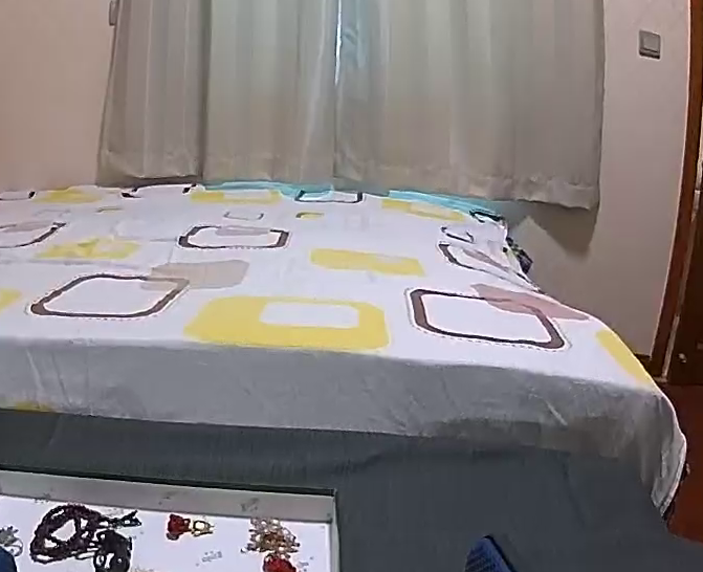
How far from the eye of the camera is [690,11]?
1.966m

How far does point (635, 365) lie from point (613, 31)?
1.629 m

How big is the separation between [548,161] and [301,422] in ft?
5.229

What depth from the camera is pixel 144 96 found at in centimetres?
200.0

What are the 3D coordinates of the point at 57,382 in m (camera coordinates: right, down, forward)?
(-0.372, 0.118, 0.748)

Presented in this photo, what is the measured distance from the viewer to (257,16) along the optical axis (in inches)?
75.76

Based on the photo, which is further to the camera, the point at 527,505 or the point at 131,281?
the point at 131,281

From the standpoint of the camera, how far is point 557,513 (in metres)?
0.599

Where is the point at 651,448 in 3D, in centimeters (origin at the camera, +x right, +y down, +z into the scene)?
(39.2, 19.1, 74.4)

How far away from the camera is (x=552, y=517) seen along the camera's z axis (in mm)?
593

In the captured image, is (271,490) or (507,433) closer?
(271,490)

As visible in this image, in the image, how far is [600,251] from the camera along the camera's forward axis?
2188 millimetres

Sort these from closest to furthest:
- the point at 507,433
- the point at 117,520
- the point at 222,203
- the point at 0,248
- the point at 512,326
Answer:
the point at 117,520, the point at 507,433, the point at 512,326, the point at 0,248, the point at 222,203

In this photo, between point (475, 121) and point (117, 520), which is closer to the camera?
point (117, 520)

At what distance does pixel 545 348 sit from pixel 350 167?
134.4cm

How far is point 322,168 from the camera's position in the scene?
2059mm

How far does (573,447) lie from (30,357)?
2.293ft

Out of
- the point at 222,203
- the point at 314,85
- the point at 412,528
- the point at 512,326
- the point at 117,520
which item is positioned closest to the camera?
the point at 117,520

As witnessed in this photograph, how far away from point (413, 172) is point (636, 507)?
154.3 centimetres

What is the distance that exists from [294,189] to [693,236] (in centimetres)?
144.7

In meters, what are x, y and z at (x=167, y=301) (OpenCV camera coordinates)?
(-0.271, 0.020, 0.924)

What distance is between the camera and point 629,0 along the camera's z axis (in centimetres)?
195.6

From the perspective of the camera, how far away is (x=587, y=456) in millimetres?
723
